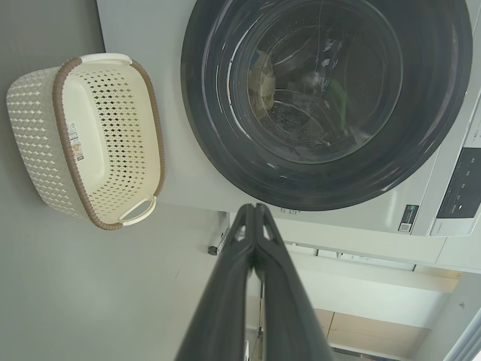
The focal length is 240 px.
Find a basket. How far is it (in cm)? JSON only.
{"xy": [82, 106], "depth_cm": 47.7}
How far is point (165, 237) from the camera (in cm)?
88.0
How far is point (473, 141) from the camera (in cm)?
41.4
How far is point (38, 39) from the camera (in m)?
0.390
